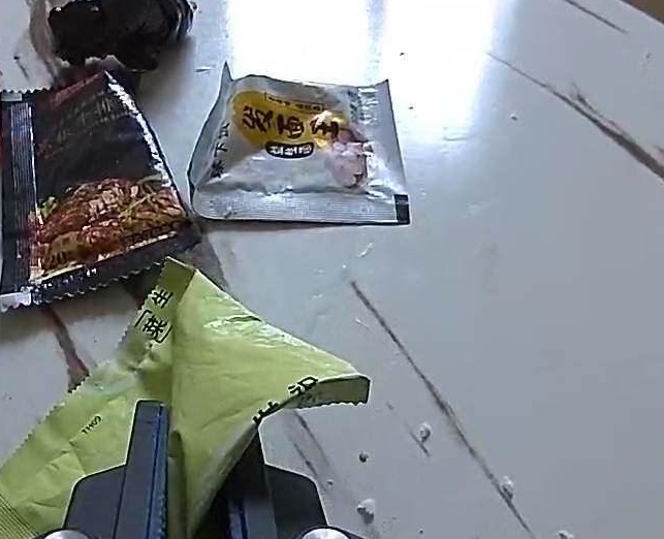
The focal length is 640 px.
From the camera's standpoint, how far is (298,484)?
0.098 m

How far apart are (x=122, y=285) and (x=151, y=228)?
0.017 meters

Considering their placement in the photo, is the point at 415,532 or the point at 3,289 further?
the point at 3,289

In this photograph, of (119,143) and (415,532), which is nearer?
(415,532)

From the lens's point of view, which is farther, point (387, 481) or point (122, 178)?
point (122, 178)

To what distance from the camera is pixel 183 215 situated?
0.544 feet

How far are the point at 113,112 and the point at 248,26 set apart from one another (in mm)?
82

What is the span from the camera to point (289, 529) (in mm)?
87

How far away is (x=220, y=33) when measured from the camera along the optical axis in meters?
0.237

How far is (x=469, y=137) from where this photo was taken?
200mm

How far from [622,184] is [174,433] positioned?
0.158 meters

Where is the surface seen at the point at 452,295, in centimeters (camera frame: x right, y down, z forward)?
(3.1, 0.7, 16.1)

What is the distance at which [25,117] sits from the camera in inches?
7.77

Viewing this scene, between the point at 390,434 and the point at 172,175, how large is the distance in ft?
0.328

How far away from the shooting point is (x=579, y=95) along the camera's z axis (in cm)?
21.9

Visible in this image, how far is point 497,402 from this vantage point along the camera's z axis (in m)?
0.143

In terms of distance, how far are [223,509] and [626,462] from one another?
3.76 inches

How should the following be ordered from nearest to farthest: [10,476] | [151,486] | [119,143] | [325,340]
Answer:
1. [151,486]
2. [10,476]
3. [325,340]
4. [119,143]

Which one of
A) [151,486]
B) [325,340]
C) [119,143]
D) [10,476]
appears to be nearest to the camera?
[151,486]

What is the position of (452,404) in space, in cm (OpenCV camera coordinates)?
(2.8, 3.0, 14.2)

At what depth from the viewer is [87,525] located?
81 mm

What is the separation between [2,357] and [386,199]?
11.2cm

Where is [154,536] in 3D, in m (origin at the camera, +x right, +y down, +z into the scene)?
(-0.023, 0.037, 0.080)
